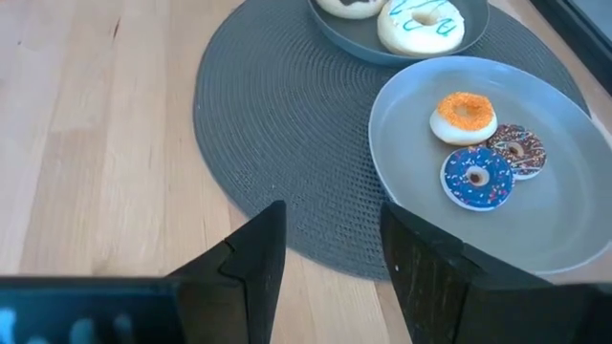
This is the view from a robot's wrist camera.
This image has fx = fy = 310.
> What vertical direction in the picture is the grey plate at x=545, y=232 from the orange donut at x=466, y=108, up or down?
down
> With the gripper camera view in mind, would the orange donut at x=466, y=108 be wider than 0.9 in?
yes
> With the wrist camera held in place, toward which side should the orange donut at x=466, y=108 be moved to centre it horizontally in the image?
left
